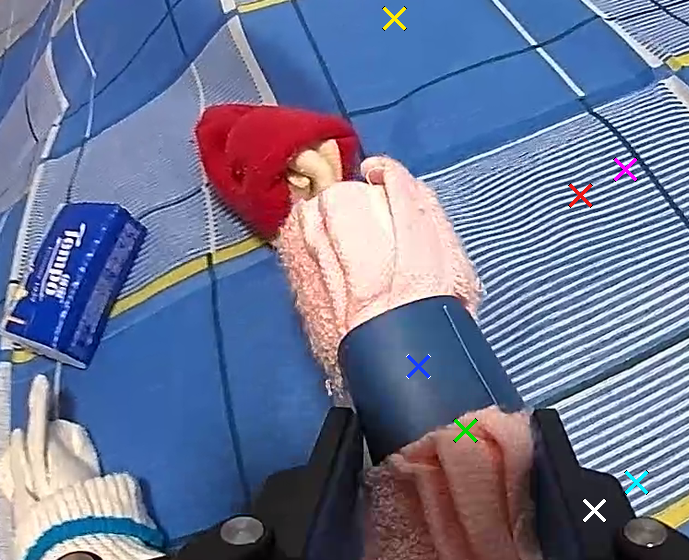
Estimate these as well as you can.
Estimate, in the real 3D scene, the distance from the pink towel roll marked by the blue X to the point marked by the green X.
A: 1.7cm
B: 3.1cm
A
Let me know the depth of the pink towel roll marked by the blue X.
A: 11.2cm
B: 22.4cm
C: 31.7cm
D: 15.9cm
A
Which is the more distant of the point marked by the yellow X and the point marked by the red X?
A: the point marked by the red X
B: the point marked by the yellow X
B
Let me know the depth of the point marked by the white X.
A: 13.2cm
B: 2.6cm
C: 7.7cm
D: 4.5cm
C
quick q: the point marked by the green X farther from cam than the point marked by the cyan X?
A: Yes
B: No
B
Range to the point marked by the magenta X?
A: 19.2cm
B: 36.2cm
A
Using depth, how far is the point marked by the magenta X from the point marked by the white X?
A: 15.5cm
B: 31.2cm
A
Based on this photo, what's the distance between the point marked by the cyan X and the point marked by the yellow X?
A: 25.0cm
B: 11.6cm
A
